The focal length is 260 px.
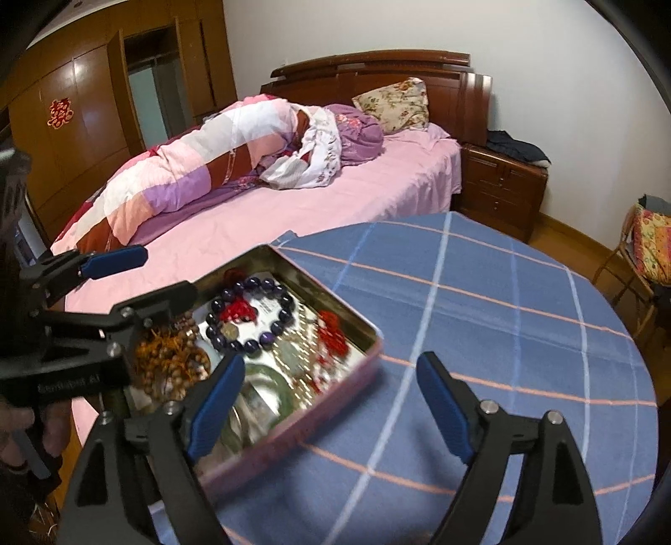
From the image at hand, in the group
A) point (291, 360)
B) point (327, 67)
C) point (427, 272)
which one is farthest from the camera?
point (327, 67)

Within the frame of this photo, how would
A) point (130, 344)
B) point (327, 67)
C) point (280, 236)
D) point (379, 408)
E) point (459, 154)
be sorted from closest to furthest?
point (130, 344)
point (379, 408)
point (280, 236)
point (459, 154)
point (327, 67)

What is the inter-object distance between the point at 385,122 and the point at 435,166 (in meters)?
0.497

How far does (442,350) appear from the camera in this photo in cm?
19.1

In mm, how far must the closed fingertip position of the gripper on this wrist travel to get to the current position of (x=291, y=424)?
43

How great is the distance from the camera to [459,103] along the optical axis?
107.2 centimetres

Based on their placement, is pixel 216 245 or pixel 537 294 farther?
pixel 216 245

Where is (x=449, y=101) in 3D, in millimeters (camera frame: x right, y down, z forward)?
(730, -1101, 1106)

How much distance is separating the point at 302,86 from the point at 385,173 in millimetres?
1533

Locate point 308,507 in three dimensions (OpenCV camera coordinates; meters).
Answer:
(-0.012, 0.141, 0.119)

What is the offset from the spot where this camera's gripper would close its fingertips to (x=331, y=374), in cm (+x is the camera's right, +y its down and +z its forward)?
(0.2, 2.8, 5.4)

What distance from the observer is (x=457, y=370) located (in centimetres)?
17.6

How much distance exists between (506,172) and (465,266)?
1299 mm

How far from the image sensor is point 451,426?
7.2 cm

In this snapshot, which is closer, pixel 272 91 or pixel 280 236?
pixel 280 236

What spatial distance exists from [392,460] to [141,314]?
173 millimetres

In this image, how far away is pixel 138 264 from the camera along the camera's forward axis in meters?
0.163

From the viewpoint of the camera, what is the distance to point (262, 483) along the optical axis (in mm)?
131

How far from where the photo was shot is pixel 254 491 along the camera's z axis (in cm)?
12.7

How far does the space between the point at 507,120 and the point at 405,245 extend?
1704mm

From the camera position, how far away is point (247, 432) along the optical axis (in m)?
0.156

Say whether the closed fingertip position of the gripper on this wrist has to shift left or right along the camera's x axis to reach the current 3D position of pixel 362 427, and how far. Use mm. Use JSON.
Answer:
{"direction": "right", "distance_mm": 23}

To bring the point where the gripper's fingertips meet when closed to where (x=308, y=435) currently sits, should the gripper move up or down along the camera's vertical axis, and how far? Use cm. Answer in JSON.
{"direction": "down", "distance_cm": 6.6}

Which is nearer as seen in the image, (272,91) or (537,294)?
(537,294)

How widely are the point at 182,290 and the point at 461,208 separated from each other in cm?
160.9

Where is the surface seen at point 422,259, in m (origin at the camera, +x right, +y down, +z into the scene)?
(0.102, -0.029, 0.262)

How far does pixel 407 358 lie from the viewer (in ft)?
0.631
